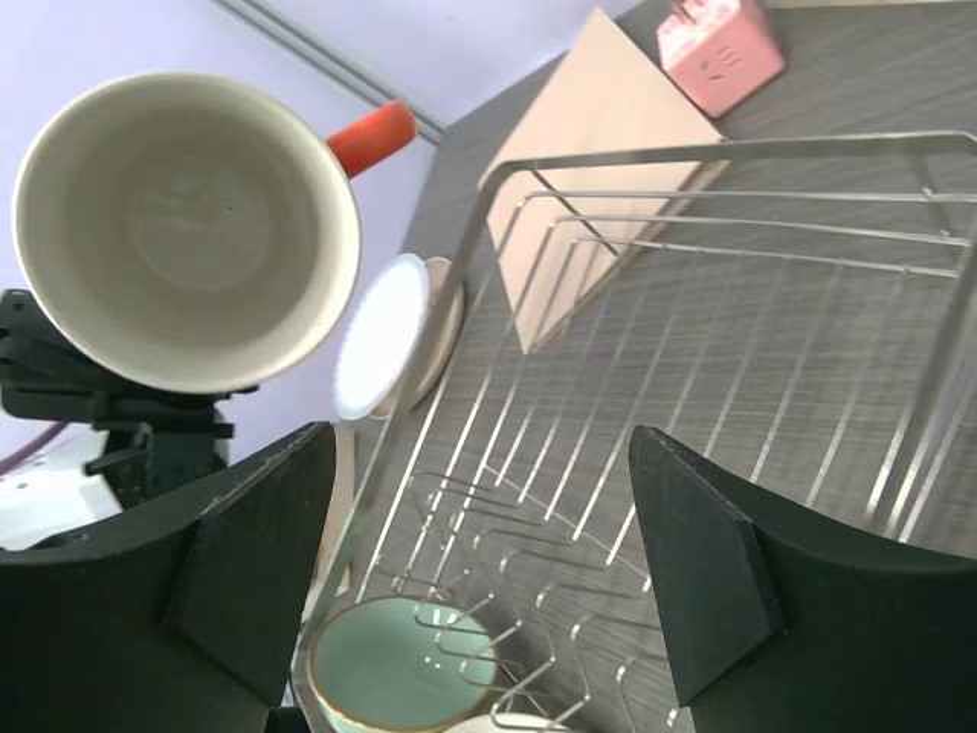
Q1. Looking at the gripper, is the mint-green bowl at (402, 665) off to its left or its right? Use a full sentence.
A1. The side of the gripper that the mint-green bowl at (402, 665) is on is the left.

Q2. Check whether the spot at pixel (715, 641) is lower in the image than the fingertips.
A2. Yes.

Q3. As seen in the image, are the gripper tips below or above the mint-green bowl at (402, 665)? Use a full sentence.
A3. In the image, the gripper tips are above the mint-green bowl at (402, 665).

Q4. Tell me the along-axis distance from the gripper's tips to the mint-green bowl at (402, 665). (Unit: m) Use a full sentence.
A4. Only counting the approach direction, the mint-green bowl at (402, 665) is forward of the fingertip plane by 0.017 m.

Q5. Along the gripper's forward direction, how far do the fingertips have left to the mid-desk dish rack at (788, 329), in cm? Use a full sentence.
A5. Moving straight along its axis, the tool tip reaches the level of the mid-desk dish rack at (788, 329) after 15.2 cm.

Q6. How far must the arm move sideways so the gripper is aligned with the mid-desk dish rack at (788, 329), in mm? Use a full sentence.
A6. The side-to-side move that centers the gripper on the mid-desk dish rack at (788, 329) is 172 mm to the right.

